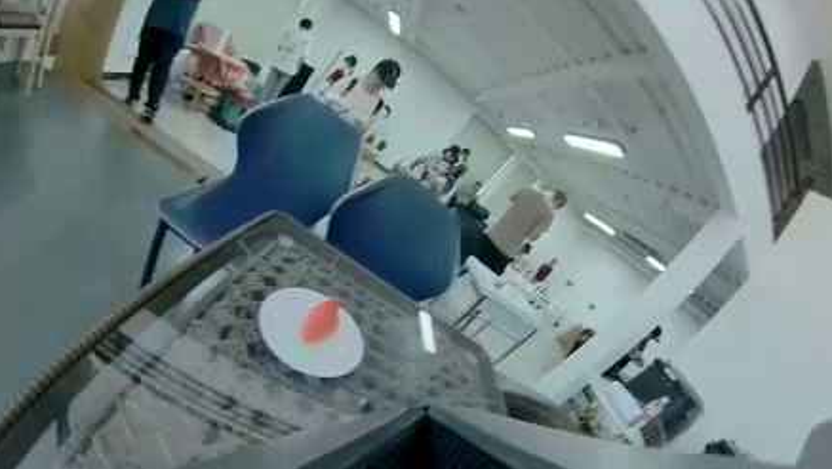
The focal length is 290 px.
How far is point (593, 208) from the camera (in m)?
4.926
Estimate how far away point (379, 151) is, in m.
5.000
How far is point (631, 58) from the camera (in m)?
1.652
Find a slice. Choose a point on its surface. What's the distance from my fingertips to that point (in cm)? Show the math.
Where the fingertips would meet: pixel (438, 399), depth ≈ 11.0 cm
Slice: pixel (316, 319), depth ≈ 35.7 cm
Forward = object depth - fingertip depth = 35.7 - 11.0 = 24.7 cm
Right of the fingertips ≈ -13.9 cm
Down from the fingertips ≈ 1.4 cm
Straight-line distance = √(forward² + right² + down²) = √(24.7² + (-13.9)² + 1.4²) = 28.4 cm
